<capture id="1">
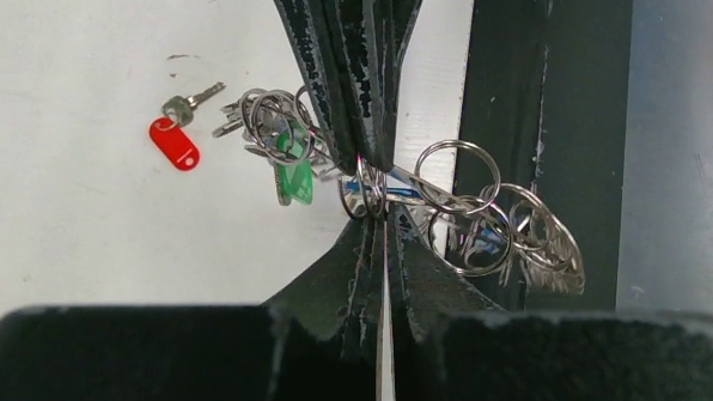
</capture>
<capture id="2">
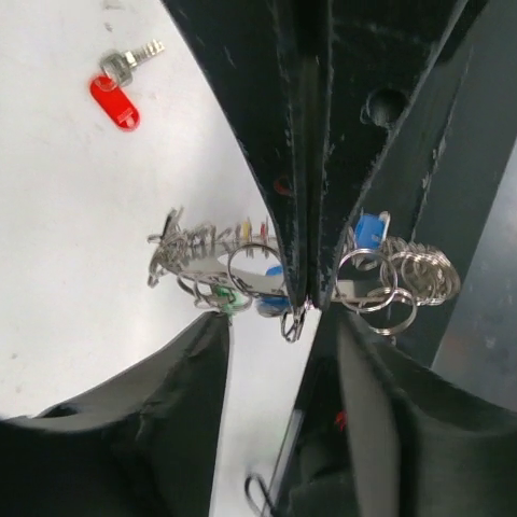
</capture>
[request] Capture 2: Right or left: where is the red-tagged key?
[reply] Left.
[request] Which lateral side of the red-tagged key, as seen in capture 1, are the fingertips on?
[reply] Right.
